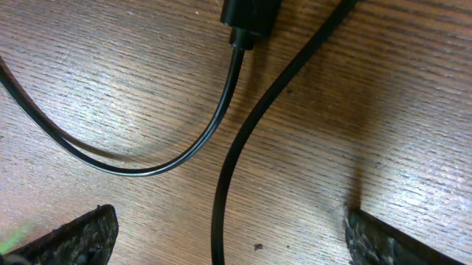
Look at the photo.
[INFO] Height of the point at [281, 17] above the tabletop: 0.0 cm.
